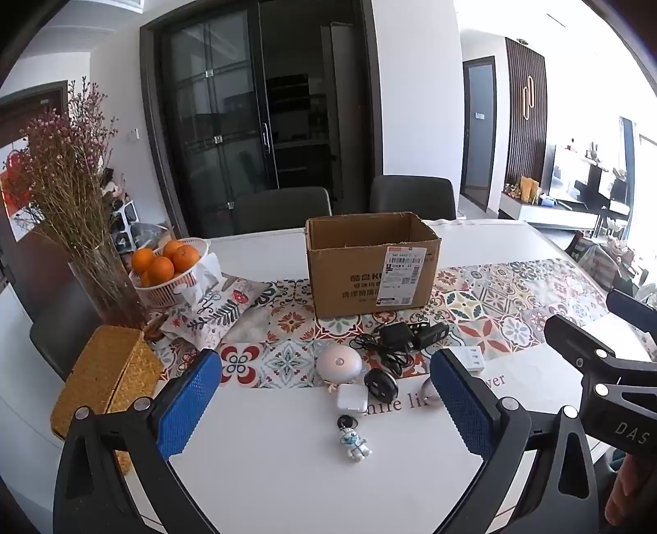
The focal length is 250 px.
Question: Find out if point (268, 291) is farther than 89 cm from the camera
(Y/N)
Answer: N.

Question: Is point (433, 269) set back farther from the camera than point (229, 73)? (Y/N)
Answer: N.

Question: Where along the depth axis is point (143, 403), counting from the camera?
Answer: About 6.3 cm.

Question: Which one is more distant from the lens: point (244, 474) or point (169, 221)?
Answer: Point (169, 221).

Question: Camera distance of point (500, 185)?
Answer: About 235.1 cm.

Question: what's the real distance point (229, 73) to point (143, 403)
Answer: About 187.4 cm.

